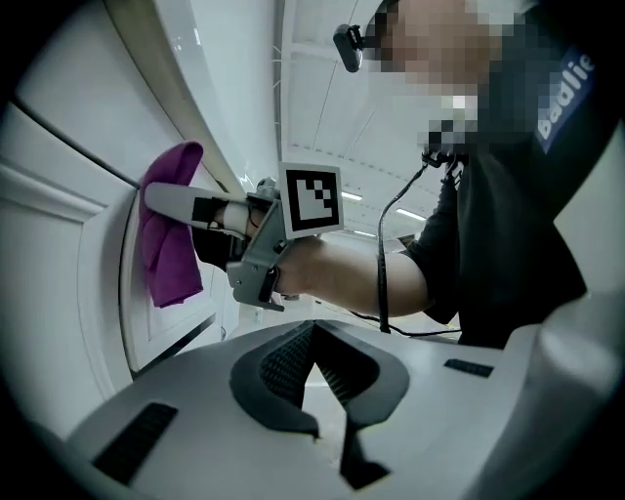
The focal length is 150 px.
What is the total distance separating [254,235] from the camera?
0.117 m

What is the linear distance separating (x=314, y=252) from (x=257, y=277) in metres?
0.066

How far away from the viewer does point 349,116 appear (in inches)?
73.98

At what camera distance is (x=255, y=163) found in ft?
5.624

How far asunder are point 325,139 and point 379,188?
202.8 cm

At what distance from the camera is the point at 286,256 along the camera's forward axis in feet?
0.503

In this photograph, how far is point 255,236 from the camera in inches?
4.60

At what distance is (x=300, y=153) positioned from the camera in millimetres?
2780

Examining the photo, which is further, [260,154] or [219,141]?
[260,154]

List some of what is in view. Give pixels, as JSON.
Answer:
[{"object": "cloth", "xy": [168, 229]}]

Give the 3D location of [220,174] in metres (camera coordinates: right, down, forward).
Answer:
(-0.189, -0.153, 0.254)

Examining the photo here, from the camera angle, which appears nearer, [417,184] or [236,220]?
[236,220]

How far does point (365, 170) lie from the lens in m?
3.028

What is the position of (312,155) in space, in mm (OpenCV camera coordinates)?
(4, -1987, 2828)

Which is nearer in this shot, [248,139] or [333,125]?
[248,139]

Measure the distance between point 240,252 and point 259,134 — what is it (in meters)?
2.116

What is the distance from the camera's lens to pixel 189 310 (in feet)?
0.776

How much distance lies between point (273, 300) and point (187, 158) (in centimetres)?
18.2
